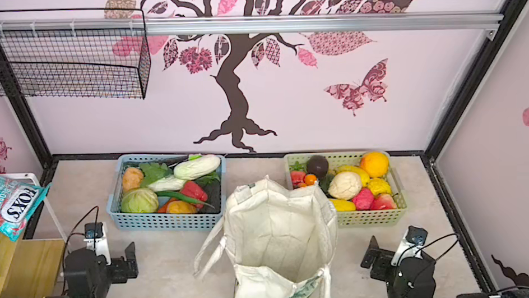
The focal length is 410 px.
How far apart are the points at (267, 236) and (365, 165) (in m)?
0.34
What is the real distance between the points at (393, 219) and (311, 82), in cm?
41.7
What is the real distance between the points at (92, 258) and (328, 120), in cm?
78.0
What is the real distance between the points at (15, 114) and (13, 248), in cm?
58.2
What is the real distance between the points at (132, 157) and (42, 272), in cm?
42.3
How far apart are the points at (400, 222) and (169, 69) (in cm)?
72.2
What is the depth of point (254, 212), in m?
0.93
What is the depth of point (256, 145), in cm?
124.3
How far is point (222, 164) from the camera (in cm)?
109.7
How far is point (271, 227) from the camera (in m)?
1.01
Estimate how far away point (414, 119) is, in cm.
120.6
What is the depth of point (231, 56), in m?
1.03
